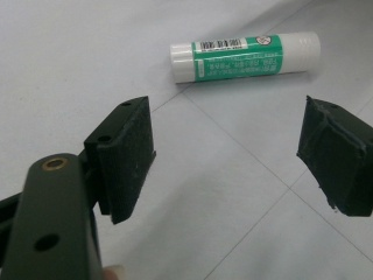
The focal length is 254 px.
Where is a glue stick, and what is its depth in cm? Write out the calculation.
Location: (245, 55)
Edges: (171, 64), (320, 50)
Apparent size = √((320 - 171)² + (64 - 50)²) = 150 px
Actual size ≈ 9.5 cm
Depth = focal length · actual size / apparent size = 254 · 9.5 / 150 = 16.1 cm
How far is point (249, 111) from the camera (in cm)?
16.4
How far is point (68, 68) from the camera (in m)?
0.18
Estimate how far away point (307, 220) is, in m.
0.13
